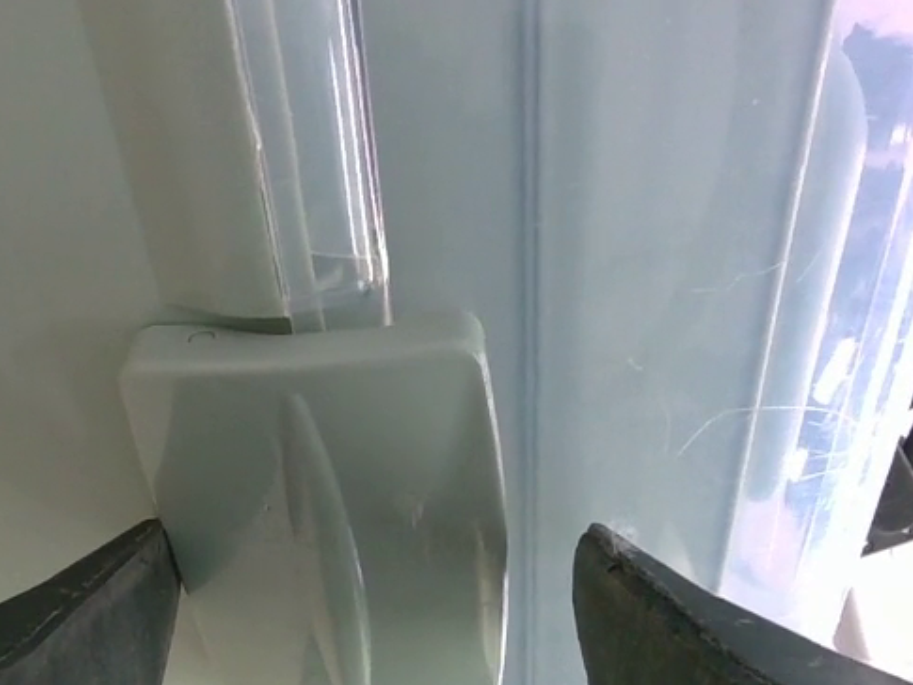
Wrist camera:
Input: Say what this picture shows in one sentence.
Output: Two dark gripper fingers are positioned around a pale green, latch-like plastic piece on the side of what looks like a translucent plastic container.
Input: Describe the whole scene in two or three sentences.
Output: A close-up shows a pale green, rectangular plastic piece with a raised ridge, set against a translucent, bluish plastic surface with vertical lines and a few scratches. Two dark gripper fingers reach in from the bottom, one on each side of the piece. Clear plastic catches bright light on the right, with a blurry dark object beyond it.
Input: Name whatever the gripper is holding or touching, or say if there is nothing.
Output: Possibly a pale green plastic latch-like piece
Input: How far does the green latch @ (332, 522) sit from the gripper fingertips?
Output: About 20 millimetres from the green latch @ (332, 522).
